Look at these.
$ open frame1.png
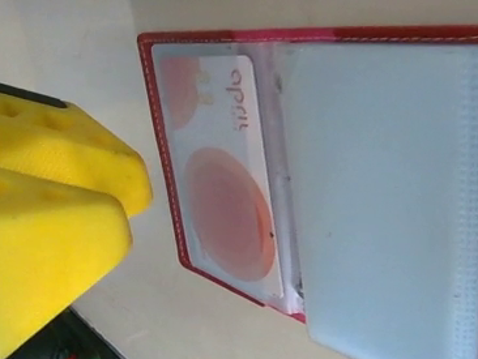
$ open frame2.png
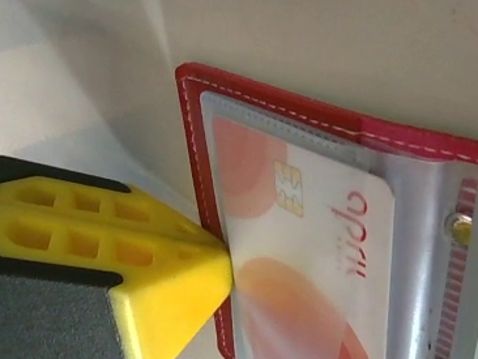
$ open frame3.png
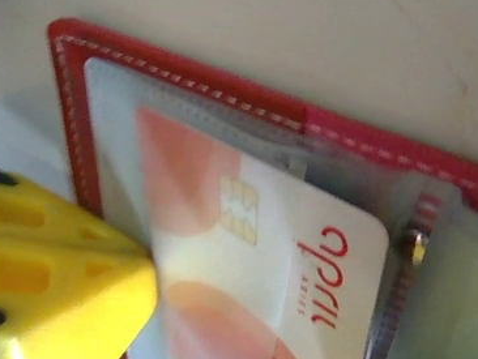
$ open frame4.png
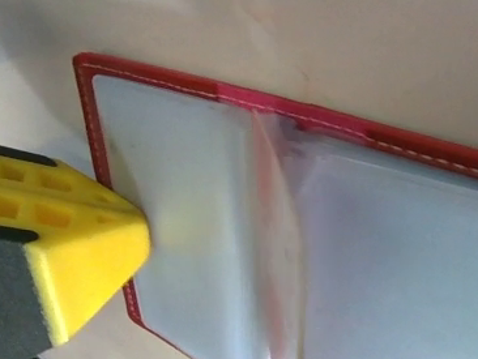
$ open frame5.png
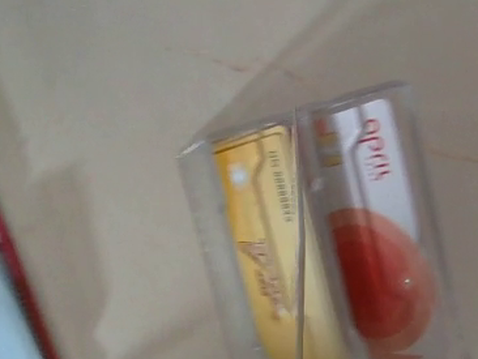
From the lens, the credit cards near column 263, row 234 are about 0.187 m away.
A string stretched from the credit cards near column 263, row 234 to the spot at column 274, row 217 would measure 0.010 m.
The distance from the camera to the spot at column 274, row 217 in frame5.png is 0.180 m.
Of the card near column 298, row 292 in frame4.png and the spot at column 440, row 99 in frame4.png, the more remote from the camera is the card near column 298, row 292 in frame4.png.
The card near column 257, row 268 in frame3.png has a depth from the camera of 0.090 m.
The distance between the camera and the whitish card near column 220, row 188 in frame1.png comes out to 0.191 m.
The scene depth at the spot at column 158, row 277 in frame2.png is 0.124 m.
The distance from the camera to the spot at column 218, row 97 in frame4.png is 0.123 m.
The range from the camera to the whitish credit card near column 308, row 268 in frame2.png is 0.116 m.
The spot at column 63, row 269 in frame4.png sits 0.136 m from the camera.
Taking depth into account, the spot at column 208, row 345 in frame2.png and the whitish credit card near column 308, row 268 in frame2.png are 0.091 m apart.
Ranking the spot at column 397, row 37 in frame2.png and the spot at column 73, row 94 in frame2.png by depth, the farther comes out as the spot at column 73, row 94 in frame2.png.
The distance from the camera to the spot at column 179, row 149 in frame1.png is 0.206 m.
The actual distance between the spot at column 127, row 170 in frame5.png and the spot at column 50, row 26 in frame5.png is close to 0.066 m.
